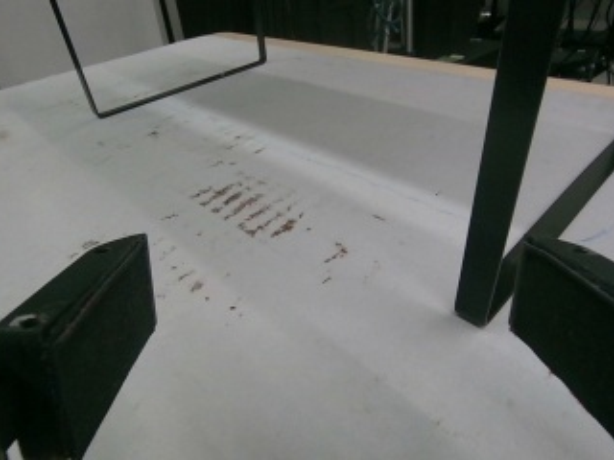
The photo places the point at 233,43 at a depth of 58 cm.
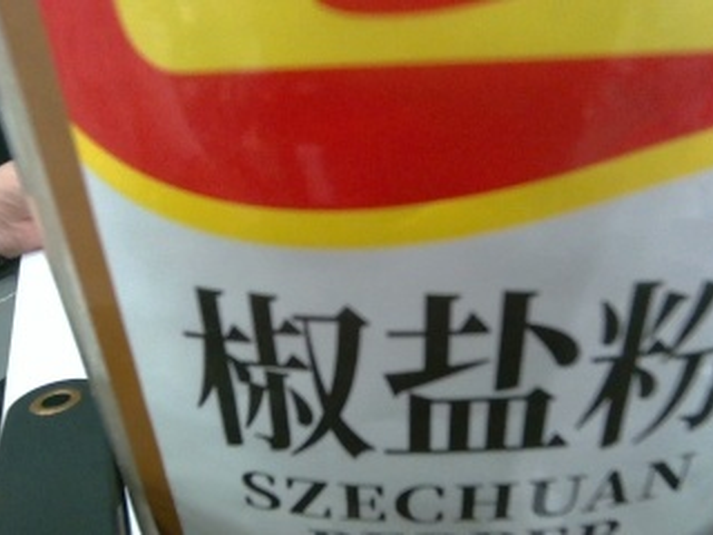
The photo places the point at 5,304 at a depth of 158 cm.
